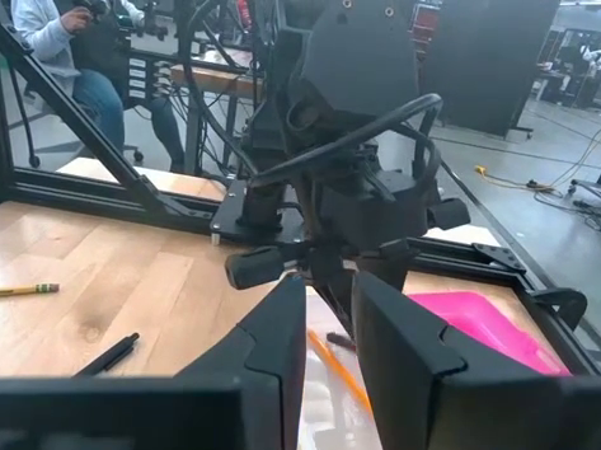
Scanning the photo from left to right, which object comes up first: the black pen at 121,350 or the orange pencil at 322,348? the black pen
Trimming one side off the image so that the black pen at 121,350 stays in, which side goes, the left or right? right
